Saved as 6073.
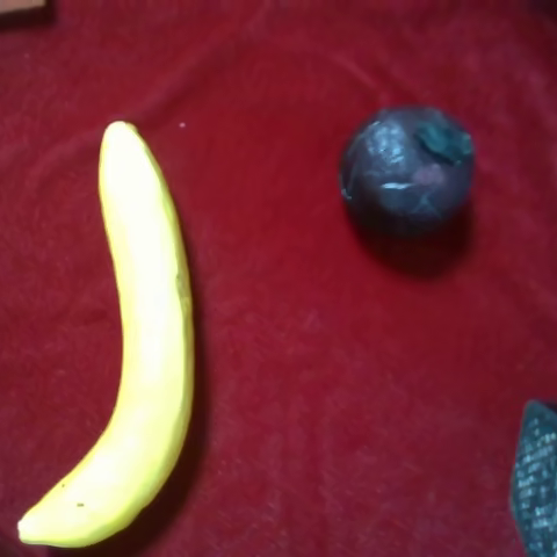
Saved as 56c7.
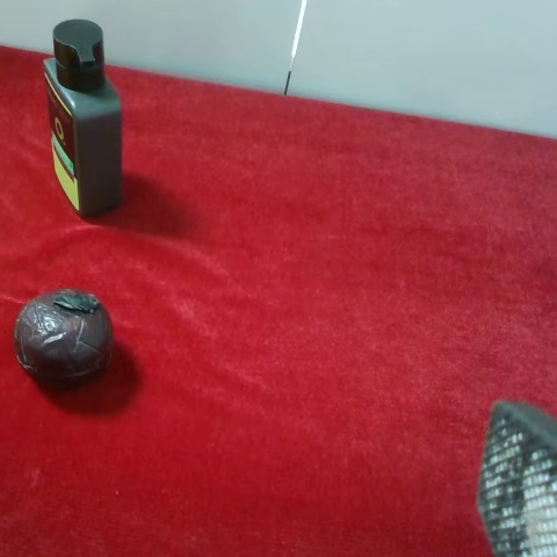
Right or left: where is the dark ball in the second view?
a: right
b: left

b

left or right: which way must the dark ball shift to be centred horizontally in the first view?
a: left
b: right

a

